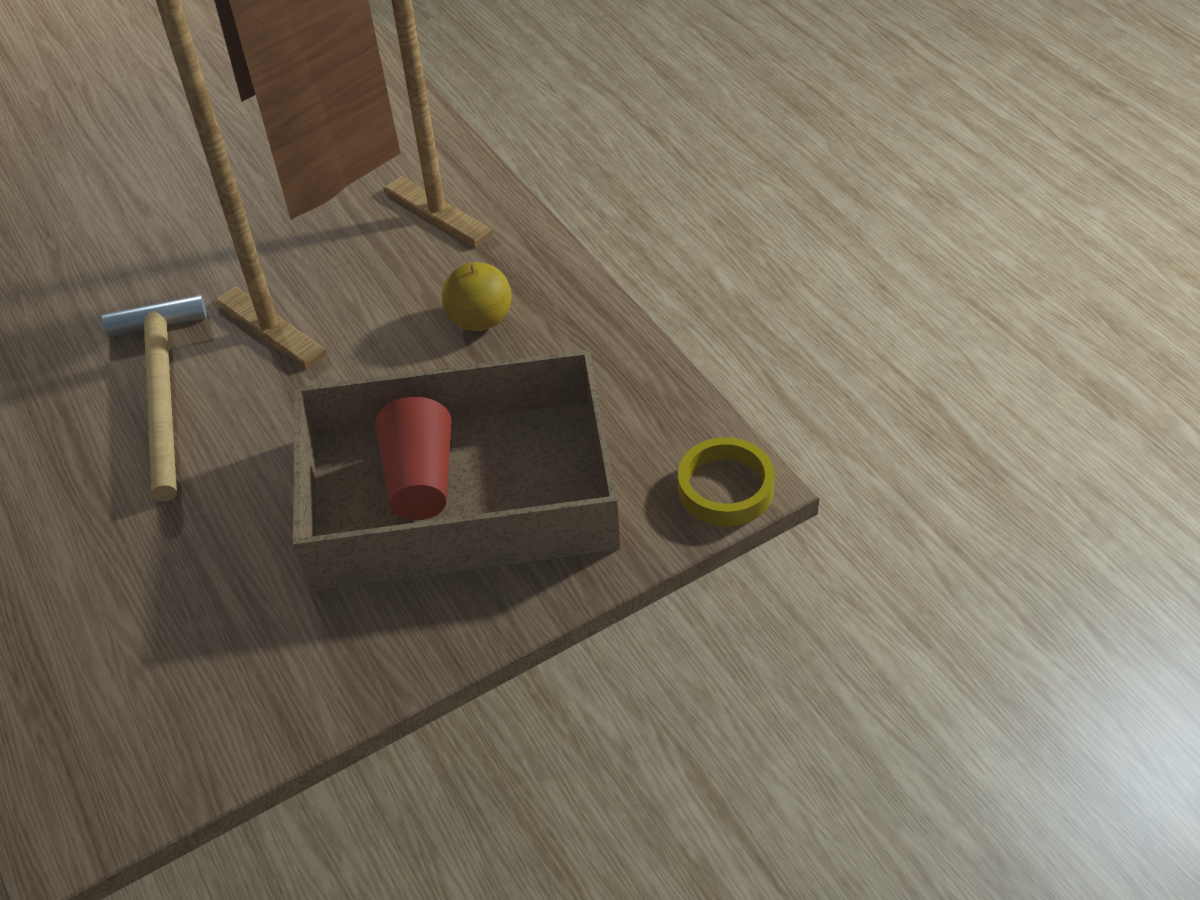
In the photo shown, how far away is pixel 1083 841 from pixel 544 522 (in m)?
0.964

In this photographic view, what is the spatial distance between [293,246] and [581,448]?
1.582ft

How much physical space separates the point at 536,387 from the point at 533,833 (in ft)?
2.337

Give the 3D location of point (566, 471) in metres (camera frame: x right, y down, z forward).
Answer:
(-0.034, 0.022, 1.415)

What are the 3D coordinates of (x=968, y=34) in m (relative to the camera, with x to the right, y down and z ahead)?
(0.798, -0.900, 3.028)

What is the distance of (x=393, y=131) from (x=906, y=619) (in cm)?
104.6

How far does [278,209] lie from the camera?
1.714m

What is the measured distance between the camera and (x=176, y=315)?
5.152ft

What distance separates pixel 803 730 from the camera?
1.947m

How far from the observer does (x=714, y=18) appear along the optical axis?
10.218 feet

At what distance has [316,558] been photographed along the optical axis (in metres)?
1.300

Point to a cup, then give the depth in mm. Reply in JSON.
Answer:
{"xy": [415, 455], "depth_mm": 1347}

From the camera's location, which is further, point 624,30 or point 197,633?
point 624,30

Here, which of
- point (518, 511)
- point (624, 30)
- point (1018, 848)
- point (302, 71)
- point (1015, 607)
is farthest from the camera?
point (624, 30)

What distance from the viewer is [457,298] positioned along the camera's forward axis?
1510 millimetres

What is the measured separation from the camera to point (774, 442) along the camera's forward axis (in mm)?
2295

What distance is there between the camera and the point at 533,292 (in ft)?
5.234

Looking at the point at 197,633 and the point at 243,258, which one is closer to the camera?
the point at 197,633
